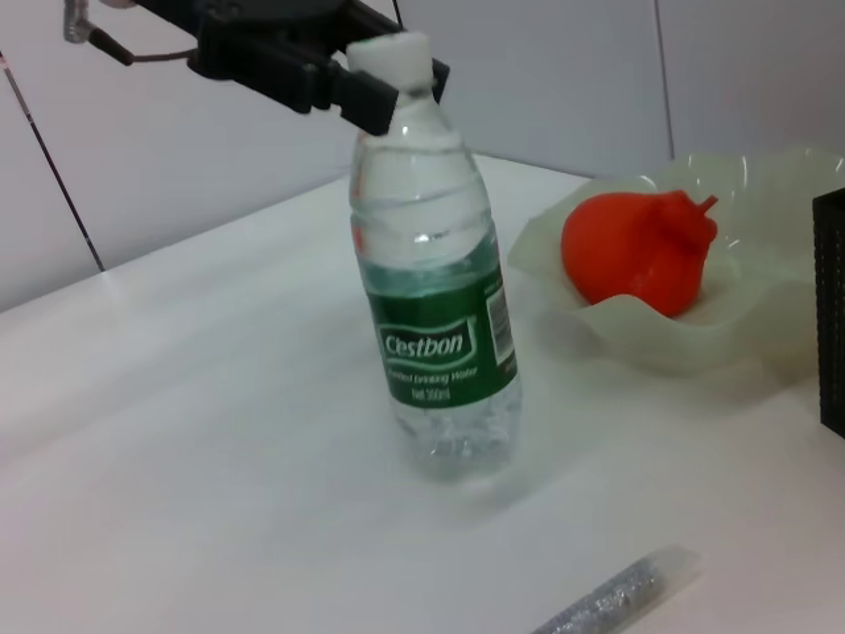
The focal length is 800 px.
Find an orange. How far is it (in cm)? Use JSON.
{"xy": [638, 250], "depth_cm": 45.5}
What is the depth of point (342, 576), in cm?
35.3
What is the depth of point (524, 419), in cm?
42.4
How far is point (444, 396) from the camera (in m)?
0.36
